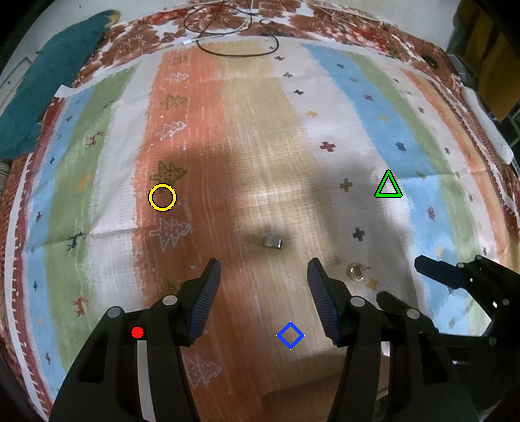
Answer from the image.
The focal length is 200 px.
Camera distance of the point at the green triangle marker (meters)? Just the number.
0.217
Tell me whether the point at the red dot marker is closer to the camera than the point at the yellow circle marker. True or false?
true
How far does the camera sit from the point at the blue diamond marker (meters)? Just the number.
0.157
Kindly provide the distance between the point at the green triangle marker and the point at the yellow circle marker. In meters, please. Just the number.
0.266
